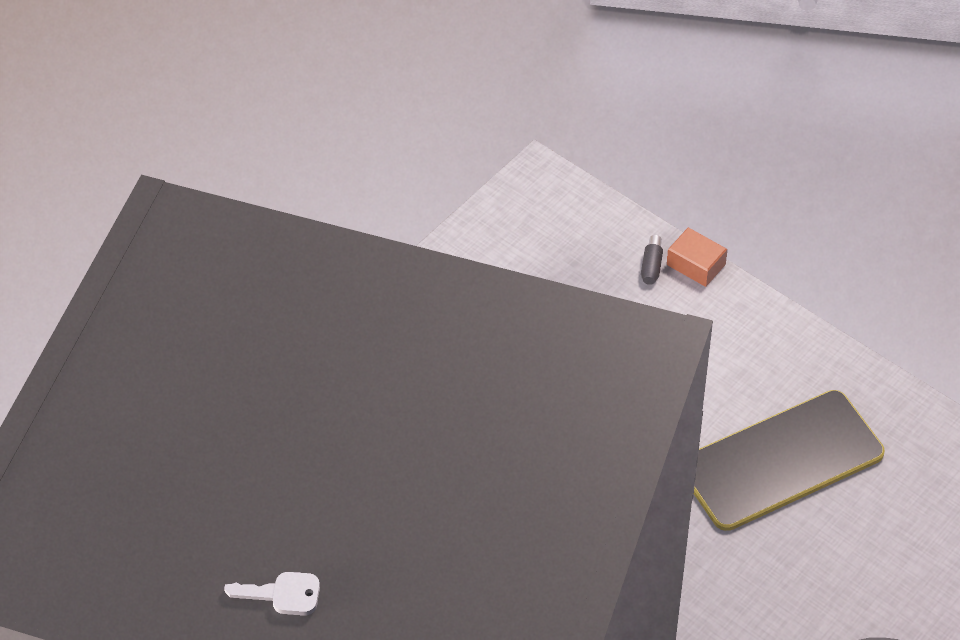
> How far back from the key at (283, 593) is the phone at (783, 459) along the optical axis?
2.6 ft
> Distance, the plug at (652, 260) to the phone at (783, 459)?
0.7 ft
> Tell me the distance from the viewpoint to the spot at (506, 498).
3.6 ft
> Estimate the true distance between the spot at (277, 607) and the block at (696, 256).
3.1 ft
> Determine whether the block at (696, 256) is positioned at a distance of less than 10 ft from the camera. Return a boolean.
true
